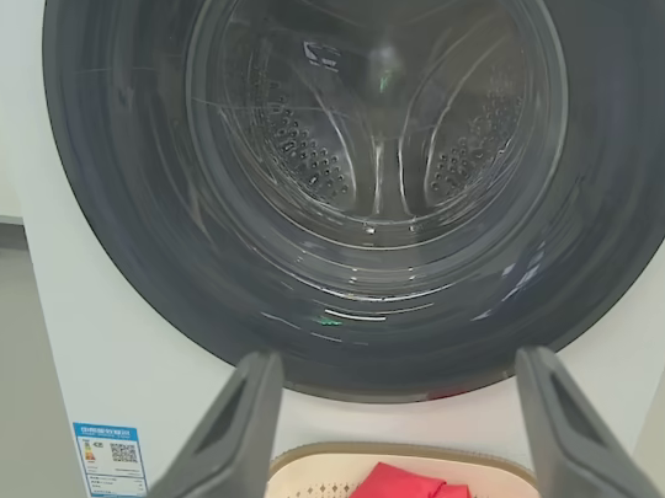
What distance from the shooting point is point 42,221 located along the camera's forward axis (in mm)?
526

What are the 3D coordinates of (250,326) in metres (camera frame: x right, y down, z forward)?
(-0.068, 0.067, 0.522)

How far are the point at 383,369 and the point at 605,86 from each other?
284 mm

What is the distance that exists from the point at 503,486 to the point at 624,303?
21.1cm

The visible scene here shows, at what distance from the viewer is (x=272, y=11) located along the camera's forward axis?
47.7 cm

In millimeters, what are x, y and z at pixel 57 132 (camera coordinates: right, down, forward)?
(-198, -84, 464)

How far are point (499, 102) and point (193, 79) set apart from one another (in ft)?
0.775

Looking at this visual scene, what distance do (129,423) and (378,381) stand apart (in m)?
0.264

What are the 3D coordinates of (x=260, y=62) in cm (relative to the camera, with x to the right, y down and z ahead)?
(-5.4, -14.6, 49.3)

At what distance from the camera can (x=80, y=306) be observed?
56.4cm

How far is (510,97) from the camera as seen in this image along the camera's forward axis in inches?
18.29

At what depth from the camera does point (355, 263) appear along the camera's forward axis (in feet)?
1.731

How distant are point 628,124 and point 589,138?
29 millimetres

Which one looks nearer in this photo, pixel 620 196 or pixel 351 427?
pixel 620 196

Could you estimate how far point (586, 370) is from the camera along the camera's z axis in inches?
20.62

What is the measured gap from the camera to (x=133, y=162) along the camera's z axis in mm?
484

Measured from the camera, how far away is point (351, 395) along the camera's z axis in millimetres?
528

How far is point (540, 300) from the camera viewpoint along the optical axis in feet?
1.564

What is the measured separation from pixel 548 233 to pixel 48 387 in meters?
0.708
